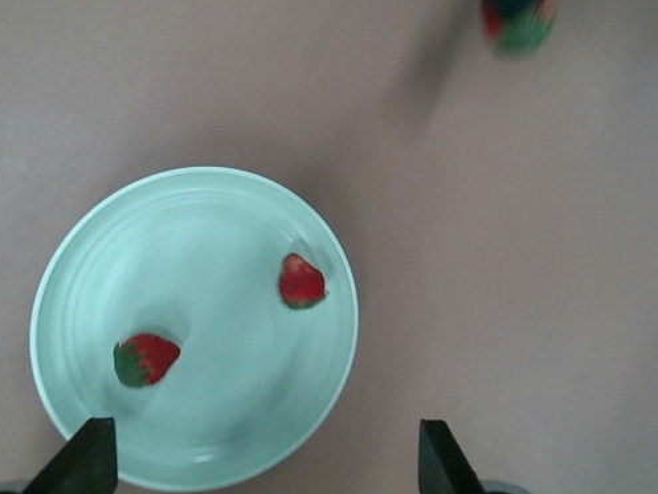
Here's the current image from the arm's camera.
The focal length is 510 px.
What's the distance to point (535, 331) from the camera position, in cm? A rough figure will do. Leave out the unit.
45
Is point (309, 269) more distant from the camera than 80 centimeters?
No
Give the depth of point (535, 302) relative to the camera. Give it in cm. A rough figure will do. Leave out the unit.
44
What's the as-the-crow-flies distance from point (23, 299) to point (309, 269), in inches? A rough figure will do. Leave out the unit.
7
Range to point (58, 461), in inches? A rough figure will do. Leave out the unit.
5
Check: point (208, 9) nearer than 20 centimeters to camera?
No
